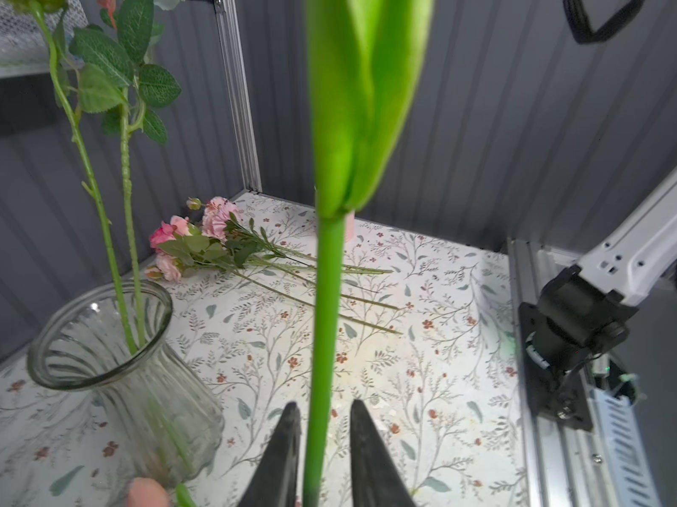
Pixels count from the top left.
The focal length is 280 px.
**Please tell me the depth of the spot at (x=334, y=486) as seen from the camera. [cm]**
32.4

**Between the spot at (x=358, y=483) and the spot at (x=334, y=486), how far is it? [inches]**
12.7

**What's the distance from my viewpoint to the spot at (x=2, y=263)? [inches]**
15.4

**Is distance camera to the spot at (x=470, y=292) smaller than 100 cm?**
yes

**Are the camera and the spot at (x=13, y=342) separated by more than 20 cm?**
yes

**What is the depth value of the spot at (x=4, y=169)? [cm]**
37.2

